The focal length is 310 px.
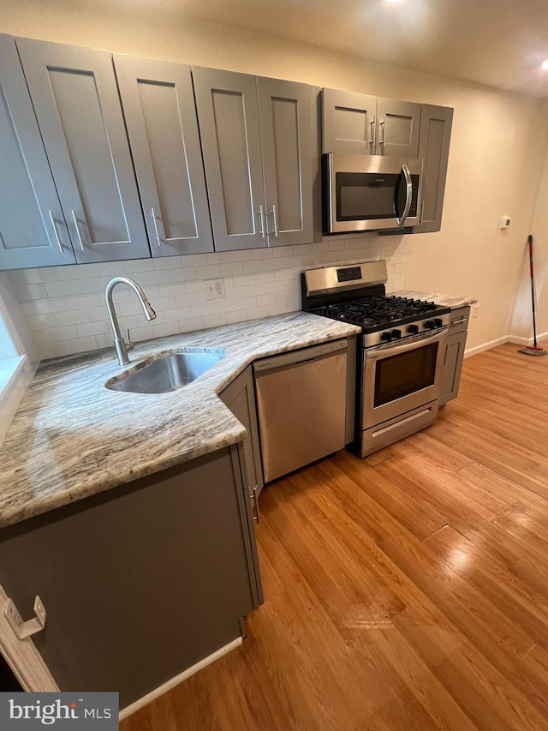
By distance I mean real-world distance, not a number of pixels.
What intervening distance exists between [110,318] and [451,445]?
240 centimetres

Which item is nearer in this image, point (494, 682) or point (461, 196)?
point (494, 682)

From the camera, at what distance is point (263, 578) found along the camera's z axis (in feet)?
4.91

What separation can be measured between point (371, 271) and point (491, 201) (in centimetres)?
186

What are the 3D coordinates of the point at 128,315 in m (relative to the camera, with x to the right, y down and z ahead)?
(-0.88, -0.30, 1.86)

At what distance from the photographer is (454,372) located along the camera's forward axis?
8.47 feet

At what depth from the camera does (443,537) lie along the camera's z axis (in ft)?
5.31

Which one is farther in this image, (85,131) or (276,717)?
(85,131)

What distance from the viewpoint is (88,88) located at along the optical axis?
1267 mm

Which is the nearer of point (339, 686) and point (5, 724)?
point (5, 724)

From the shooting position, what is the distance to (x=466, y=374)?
337cm

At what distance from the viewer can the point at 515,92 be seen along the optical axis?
2.97m

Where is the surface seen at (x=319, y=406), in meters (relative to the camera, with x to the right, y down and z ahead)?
(0.29, 0.26, 1.94)

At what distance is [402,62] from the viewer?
2250 millimetres

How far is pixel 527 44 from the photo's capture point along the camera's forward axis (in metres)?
2.12

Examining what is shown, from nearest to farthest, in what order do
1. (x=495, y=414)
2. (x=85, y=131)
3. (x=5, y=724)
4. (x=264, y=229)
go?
(x=5, y=724) < (x=85, y=131) < (x=264, y=229) < (x=495, y=414)

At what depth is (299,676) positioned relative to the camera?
45.2 inches

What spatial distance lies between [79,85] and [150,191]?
43cm

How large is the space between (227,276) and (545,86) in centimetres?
358

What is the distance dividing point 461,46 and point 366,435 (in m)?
2.72

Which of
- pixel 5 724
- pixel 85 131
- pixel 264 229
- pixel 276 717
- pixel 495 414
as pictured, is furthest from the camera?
pixel 495 414

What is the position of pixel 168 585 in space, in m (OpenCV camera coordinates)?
(-0.34, 0.71, 1.01)

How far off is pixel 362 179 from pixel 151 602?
7.74ft
